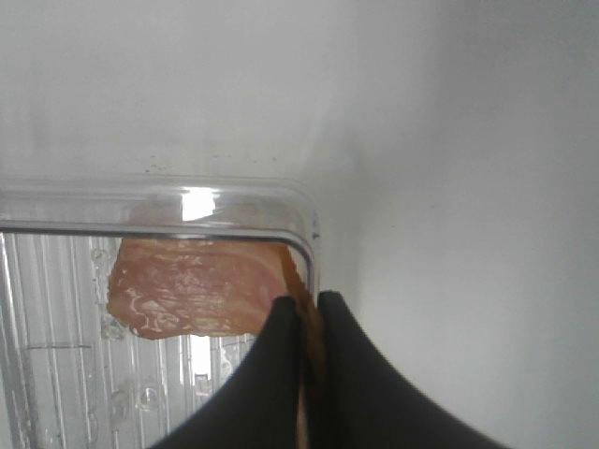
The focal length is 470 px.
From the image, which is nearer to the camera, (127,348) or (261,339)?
(261,339)

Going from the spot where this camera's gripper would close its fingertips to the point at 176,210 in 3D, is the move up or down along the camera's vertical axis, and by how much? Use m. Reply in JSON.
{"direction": "up", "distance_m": 0.031}

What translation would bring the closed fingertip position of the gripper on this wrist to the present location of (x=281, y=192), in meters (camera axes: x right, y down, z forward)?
(-0.007, -0.037, 0.057)

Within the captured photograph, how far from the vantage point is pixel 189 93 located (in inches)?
6.76

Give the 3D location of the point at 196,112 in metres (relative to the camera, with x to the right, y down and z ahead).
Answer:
(-0.038, -0.035, 0.173)

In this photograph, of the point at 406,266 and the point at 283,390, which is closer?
the point at 283,390

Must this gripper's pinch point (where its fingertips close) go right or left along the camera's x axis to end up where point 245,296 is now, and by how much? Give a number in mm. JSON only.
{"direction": "left", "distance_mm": 20}

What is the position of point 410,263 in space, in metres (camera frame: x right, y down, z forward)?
(0.043, 0.021, 0.181)

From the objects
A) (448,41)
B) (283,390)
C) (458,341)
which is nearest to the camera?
(283,390)

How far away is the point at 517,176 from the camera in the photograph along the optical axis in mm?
172

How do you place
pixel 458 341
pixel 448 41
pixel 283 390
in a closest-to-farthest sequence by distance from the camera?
pixel 283 390 → pixel 448 41 → pixel 458 341

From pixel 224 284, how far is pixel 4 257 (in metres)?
0.090

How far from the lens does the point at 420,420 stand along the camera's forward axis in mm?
66

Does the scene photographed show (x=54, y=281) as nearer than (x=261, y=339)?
No

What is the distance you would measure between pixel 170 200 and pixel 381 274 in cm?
8.6

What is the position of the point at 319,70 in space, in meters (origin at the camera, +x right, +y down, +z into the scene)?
(0.007, -0.049, 0.168)

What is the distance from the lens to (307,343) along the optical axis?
0.109 metres

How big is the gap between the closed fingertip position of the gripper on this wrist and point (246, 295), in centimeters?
5.9

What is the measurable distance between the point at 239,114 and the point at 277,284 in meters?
0.065

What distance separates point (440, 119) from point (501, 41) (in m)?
0.032

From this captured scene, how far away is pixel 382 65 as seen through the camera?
6.55 inches

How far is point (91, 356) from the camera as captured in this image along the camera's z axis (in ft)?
0.646

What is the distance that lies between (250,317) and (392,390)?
10.9 centimetres

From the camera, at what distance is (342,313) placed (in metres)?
0.105

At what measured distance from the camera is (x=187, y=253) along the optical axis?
17.7 centimetres

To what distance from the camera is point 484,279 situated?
18.1cm

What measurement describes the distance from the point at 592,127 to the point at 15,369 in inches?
9.53
